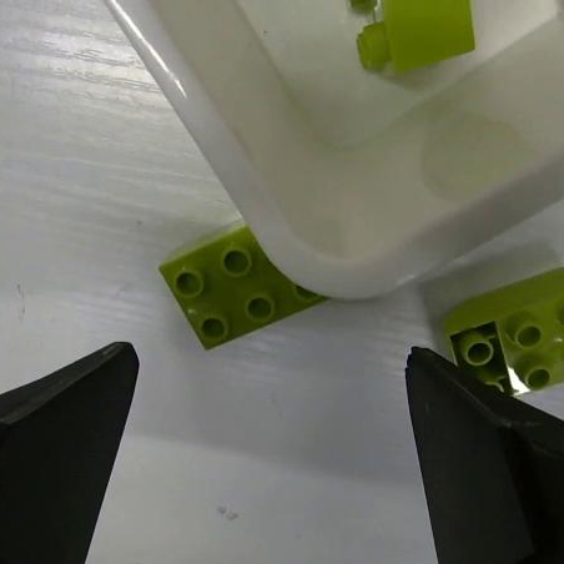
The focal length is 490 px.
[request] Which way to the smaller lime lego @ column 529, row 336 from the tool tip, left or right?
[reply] right
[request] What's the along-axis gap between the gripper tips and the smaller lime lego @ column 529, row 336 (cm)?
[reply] 0.8 cm
